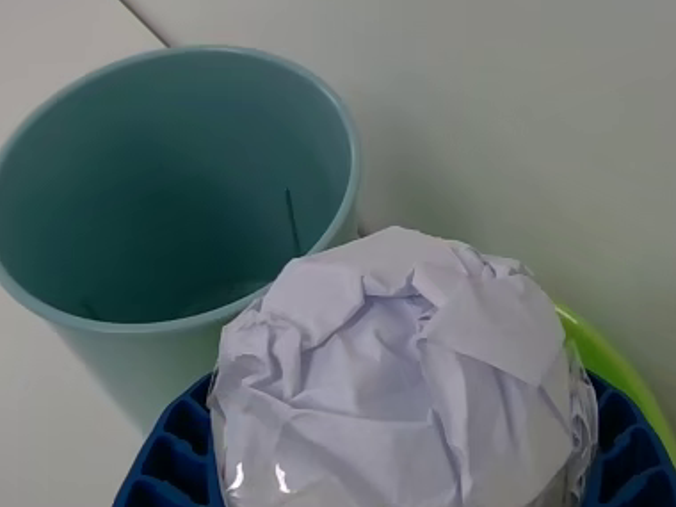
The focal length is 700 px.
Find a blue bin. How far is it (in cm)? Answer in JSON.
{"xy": [166, 207], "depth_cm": 44.0}
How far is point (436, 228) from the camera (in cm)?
46.9
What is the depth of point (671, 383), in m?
0.350
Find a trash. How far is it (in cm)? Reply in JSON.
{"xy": [401, 429], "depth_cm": 9.3}
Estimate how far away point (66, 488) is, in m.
0.432
